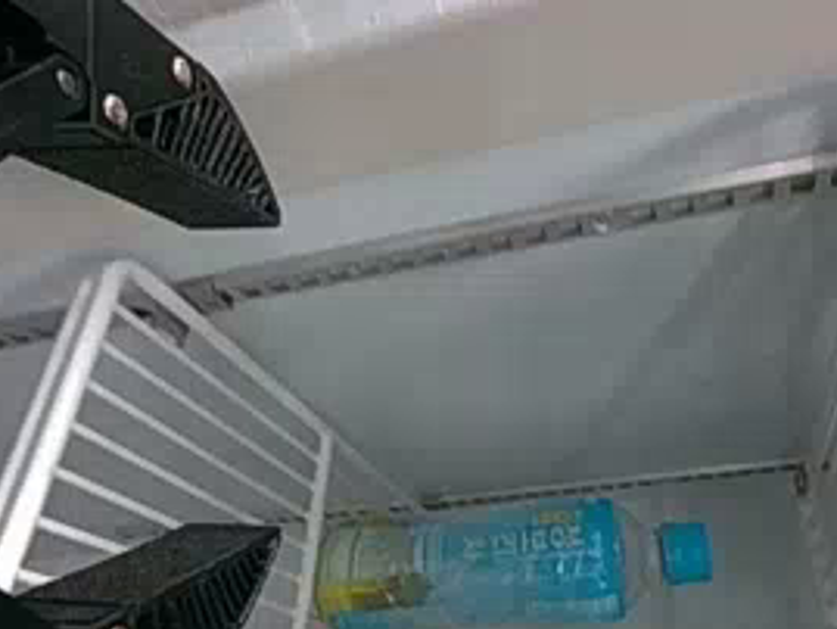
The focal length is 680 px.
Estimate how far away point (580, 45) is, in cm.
19.8
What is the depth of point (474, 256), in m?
0.272
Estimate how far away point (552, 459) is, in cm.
45.7
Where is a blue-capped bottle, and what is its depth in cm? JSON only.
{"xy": [552, 562], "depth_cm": 32.5}
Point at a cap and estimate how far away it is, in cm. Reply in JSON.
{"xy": [686, 543], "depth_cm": 32.7}
